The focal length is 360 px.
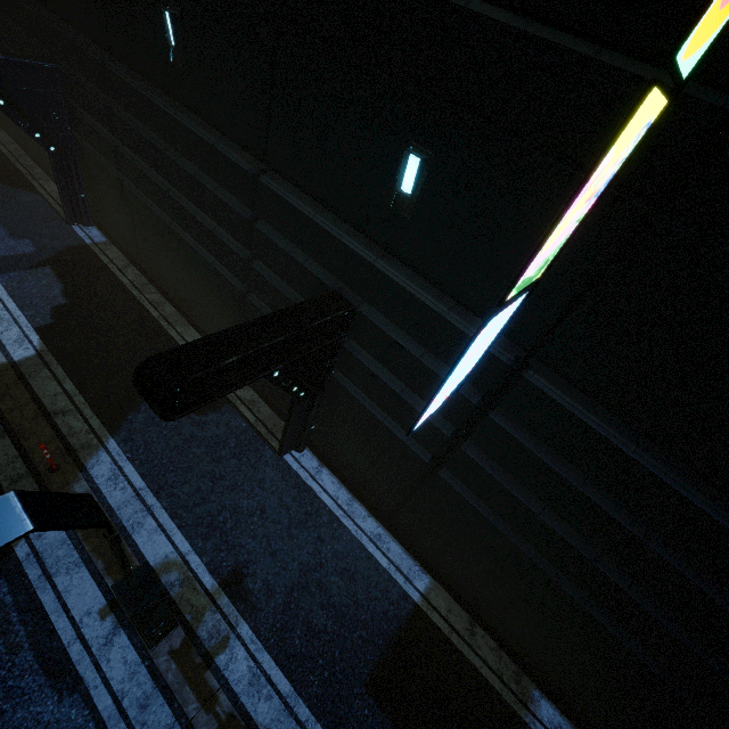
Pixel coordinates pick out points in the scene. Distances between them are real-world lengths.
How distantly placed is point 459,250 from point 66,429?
9433mm

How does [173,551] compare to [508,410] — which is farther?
[173,551]

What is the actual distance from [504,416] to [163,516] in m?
7.26

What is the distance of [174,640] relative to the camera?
21.3 feet

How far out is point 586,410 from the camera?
485 centimetres

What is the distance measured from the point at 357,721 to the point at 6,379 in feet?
35.0

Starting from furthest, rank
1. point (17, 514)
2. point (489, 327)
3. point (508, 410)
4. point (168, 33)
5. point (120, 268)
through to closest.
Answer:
1. point (120, 268)
2. point (168, 33)
3. point (508, 410)
4. point (489, 327)
5. point (17, 514)

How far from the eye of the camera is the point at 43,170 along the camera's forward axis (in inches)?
604

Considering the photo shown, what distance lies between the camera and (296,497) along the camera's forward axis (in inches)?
353

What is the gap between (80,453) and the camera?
8203mm

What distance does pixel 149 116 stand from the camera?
854 centimetres

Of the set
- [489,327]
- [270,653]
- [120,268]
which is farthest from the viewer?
[120,268]

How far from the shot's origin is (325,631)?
727 centimetres

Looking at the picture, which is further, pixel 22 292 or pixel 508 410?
pixel 22 292

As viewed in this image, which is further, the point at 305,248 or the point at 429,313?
the point at 305,248

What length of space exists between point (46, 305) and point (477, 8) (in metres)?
12.7

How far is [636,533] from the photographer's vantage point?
498cm

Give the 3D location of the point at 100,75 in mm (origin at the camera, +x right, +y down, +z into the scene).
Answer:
(-6675, -7309, 9227)

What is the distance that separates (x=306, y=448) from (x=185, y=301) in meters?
6.29

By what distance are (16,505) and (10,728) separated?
5.87 m

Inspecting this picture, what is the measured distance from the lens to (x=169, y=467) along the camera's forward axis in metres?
8.55

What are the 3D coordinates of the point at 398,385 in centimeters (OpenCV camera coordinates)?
(63, 40, 689)

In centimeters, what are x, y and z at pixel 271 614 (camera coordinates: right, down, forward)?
(-183, 494, 720)
